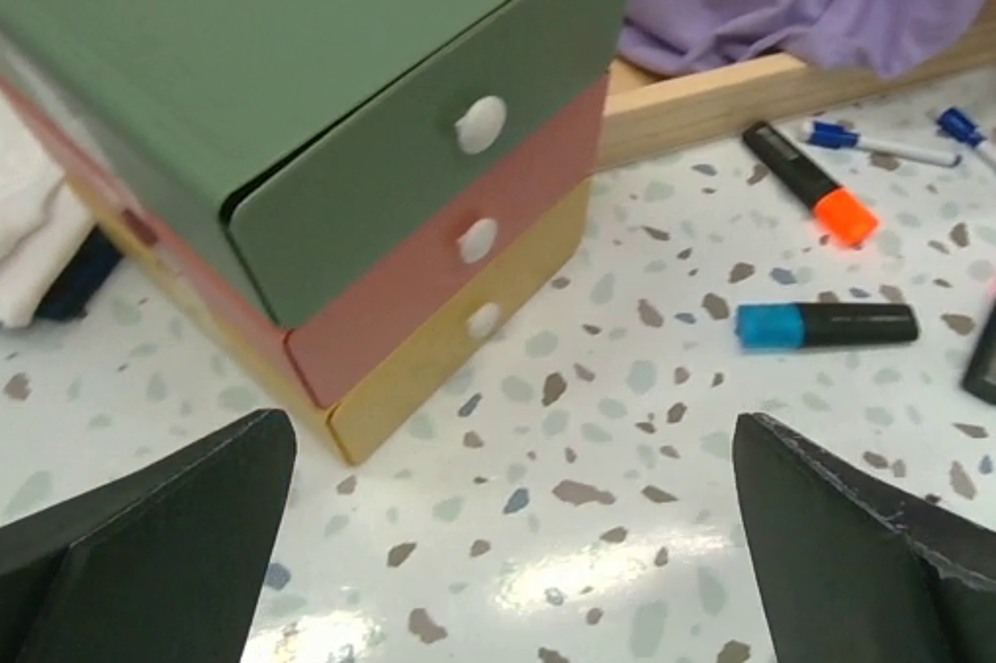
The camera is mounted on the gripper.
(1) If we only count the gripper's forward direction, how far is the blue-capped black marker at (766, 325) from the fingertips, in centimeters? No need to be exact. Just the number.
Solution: 19
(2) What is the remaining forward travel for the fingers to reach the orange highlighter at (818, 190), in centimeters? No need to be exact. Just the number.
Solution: 29
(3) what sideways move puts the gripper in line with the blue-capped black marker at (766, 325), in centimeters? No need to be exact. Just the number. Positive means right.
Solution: +13
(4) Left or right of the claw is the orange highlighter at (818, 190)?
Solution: right
